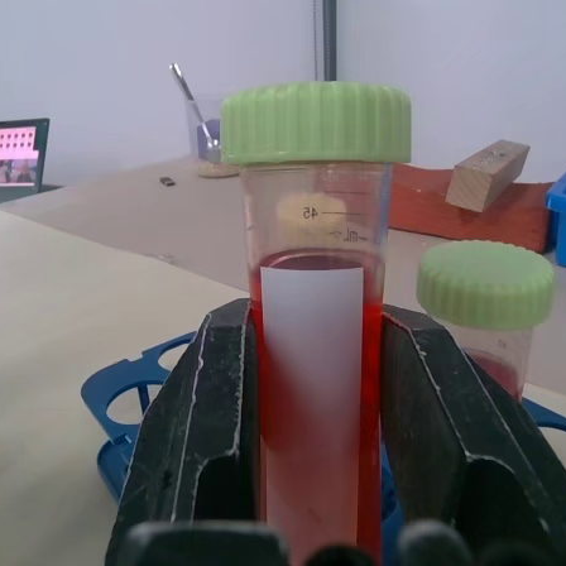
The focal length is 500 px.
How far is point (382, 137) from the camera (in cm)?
7.3
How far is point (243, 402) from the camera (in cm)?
6.2
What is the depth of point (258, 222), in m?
0.08
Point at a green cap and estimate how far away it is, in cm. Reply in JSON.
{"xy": [300, 120], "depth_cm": 6.9}
